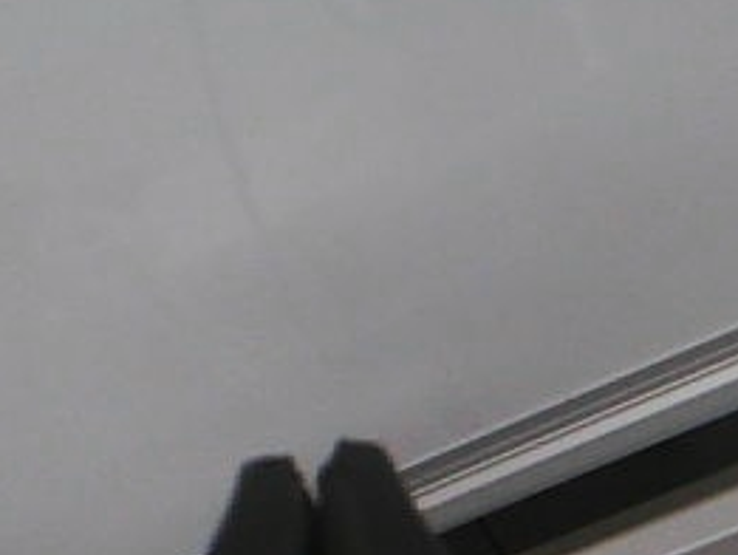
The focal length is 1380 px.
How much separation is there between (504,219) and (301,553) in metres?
0.208

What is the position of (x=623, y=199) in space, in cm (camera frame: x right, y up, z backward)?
(5.5, 1.7, -29.9)

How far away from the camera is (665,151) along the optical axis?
29.3 cm

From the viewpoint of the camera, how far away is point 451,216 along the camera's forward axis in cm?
29.6

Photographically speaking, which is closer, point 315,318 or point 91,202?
point 91,202

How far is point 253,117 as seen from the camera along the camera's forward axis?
0.279 meters

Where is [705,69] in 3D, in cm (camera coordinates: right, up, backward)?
(6.9, 4.3, -28.4)

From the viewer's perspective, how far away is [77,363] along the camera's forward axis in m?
0.307

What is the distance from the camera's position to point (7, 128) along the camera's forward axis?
275mm

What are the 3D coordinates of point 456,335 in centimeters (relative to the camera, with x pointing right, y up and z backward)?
(2.0, -1.3, -31.3)

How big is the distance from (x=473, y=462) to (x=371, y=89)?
9.9 centimetres

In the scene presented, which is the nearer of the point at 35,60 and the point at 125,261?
the point at 35,60

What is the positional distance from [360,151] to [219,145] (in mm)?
29

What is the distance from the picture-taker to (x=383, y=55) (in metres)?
0.275

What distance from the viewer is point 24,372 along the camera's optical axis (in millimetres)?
307

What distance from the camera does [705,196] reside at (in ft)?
0.983

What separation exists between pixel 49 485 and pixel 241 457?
0.045 m

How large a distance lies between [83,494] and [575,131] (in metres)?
0.142

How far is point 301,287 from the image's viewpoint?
0.988ft

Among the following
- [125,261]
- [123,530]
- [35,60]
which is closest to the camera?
[35,60]

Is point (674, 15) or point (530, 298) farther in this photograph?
point (530, 298)

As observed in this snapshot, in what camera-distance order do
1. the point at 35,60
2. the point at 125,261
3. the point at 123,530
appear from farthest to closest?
the point at 123,530
the point at 125,261
the point at 35,60

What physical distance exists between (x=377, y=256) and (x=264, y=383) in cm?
4.1
